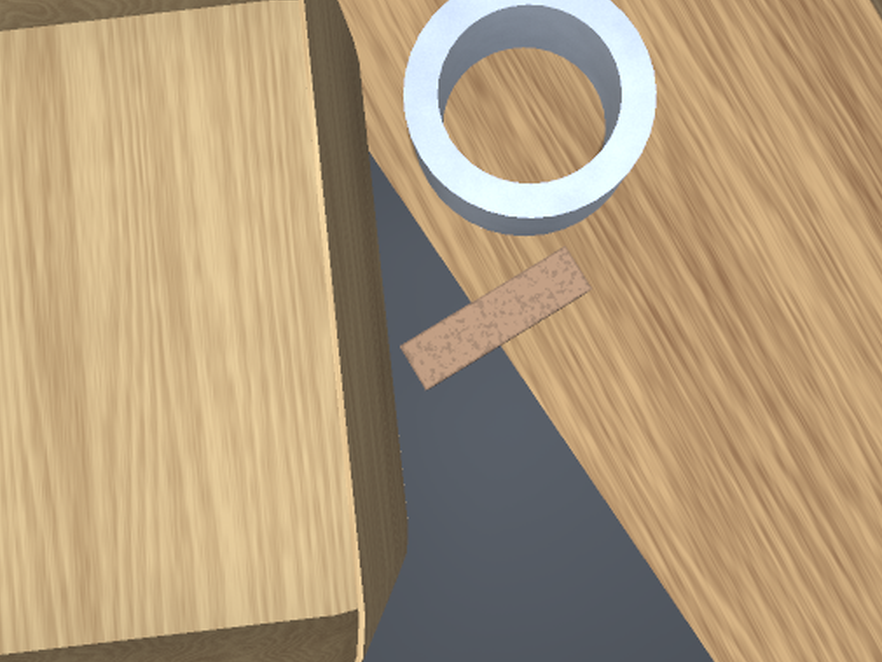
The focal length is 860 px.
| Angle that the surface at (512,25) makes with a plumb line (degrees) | 0 |
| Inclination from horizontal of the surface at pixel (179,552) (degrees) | 0 |
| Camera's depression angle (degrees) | 86 |
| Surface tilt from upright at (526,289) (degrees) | 90 |
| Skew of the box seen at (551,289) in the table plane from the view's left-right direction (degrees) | 31 |
